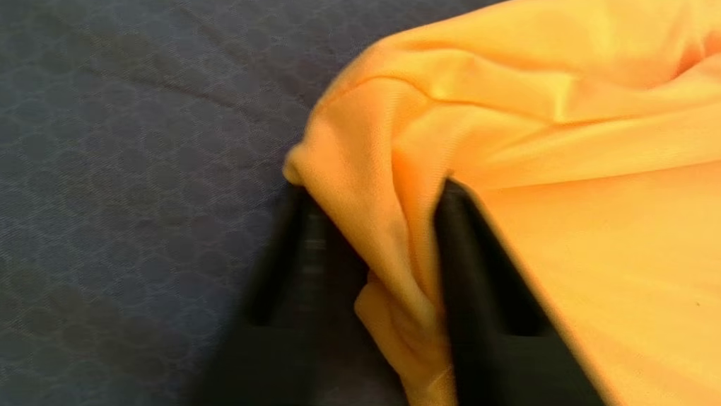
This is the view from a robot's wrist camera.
Operator: Can you tell how far pixel (x=215, y=330) is from the camera?
Robot: 0.117 m
Operator: Measure how far pixel (x=215, y=330) and pixel (x=162, y=258) are from each other.
Robot: 0.023 m
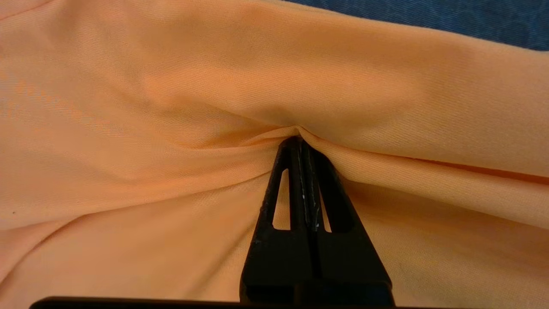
Operator: Can you tell how far pixel (x=254, y=140) is from the camera?
Robot: 0.126 m
Operator: Measure how far pixel (x=65, y=119) and pixel (x=113, y=90) are from each other.
Robot: 0.033 m
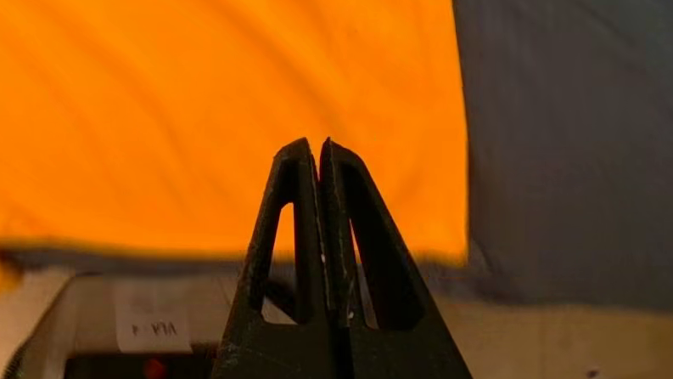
Operator: Can you tell how far the garment at pixel (x=104, y=57) is from the camera?
Robot: 0.355 m
Operator: Measure how far pixel (x=315, y=85) and the garment at pixel (x=104, y=57) are from each other.
Robot: 0.149 m
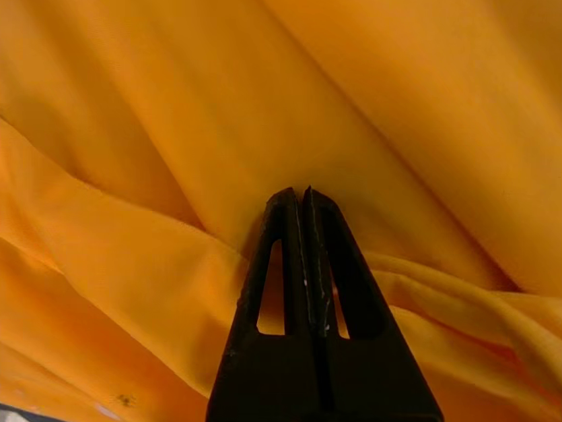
Operator: Can you tell how far the shirt at pixel (x=98, y=176) is from the camera?
Robot: 0.117 m
Operator: Measure how far the shirt at pixel (x=98, y=176) and pixel (x=83, y=92) are from each other.
Robot: 0.023 m
